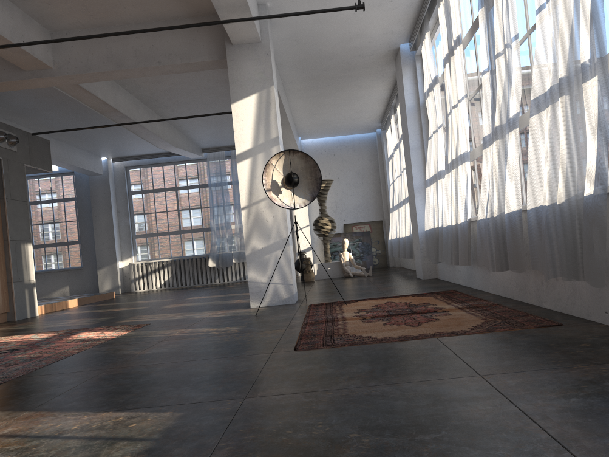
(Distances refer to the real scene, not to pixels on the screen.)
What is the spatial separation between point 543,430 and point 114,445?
153cm

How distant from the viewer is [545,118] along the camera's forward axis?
149 inches

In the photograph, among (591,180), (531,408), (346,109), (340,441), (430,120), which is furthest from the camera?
(346,109)

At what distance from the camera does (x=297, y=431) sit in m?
1.95

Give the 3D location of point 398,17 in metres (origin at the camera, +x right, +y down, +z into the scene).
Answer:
(1.38, -3.11, 7.97)

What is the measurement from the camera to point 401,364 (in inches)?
112

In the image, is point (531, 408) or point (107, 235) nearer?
point (531, 408)

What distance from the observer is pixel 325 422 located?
2.01 metres

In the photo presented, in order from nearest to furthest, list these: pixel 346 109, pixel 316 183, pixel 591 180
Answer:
pixel 591 180 < pixel 316 183 < pixel 346 109

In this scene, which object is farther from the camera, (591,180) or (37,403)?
(591,180)

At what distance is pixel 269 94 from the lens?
23.5ft

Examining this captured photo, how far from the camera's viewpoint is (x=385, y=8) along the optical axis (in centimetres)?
765

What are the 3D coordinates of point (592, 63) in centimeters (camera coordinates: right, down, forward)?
(167, -96, 308)

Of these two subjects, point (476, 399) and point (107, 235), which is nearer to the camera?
point (476, 399)

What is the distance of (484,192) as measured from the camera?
521 centimetres

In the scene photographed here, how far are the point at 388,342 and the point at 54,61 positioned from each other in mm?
6355

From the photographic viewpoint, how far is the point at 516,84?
4.39 meters

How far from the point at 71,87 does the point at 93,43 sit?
1193mm

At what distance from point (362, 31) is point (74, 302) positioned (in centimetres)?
794

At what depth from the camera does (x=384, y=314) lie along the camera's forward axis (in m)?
4.94

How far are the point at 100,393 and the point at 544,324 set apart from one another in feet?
9.23

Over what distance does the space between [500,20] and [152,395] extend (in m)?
4.19

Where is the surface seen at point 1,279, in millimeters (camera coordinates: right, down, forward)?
(-4954, 843, 8988)
